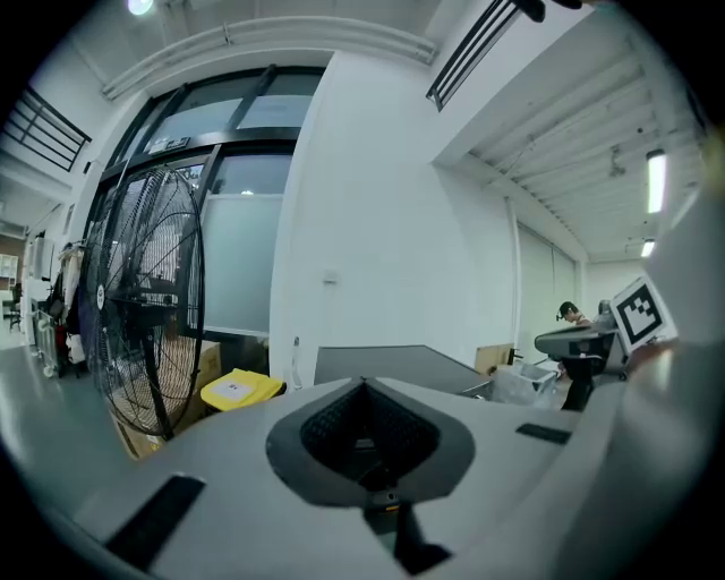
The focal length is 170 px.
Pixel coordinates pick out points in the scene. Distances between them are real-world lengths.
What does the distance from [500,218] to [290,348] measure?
7.792ft

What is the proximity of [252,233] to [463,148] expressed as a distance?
6.404 ft

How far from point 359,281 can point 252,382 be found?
93.3cm

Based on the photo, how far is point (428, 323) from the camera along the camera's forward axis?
124.4 centimetres

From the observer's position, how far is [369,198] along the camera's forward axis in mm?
1168

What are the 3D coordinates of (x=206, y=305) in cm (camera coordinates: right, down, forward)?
(-134.6, 11.5, 121.6)

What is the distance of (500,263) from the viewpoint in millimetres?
1460

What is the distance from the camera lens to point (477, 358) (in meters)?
1.348

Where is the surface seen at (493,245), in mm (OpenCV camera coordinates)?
(1350, -476, 1444)

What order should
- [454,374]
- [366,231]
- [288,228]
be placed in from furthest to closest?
[366,231]
[288,228]
[454,374]

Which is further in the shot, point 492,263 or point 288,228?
point 492,263

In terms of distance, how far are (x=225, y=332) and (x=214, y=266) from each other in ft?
1.914

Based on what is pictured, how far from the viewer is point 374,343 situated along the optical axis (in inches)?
45.34

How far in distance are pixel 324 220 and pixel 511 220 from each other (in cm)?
211.1

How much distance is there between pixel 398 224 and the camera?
1.208 meters

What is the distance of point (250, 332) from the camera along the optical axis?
1297mm

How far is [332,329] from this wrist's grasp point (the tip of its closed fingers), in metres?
1.022

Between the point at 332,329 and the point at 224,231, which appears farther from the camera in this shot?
the point at 224,231

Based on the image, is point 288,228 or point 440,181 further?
point 440,181

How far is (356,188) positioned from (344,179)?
11.1 cm

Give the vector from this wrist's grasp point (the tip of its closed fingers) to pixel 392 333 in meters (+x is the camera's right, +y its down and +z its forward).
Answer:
(0.225, 0.239, 1.071)

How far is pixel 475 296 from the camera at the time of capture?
135.7cm

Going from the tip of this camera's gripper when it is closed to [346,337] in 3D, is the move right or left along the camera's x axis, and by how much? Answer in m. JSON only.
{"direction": "left", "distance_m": 0.097}

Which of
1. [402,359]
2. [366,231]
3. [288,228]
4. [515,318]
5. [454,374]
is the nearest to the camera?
[454,374]

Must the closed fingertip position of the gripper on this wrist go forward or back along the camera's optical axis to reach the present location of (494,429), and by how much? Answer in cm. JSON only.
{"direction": "back", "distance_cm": 6.7}

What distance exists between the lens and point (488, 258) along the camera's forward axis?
55.79 inches

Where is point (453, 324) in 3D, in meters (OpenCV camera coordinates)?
(0.775, 0.266, 1.298)
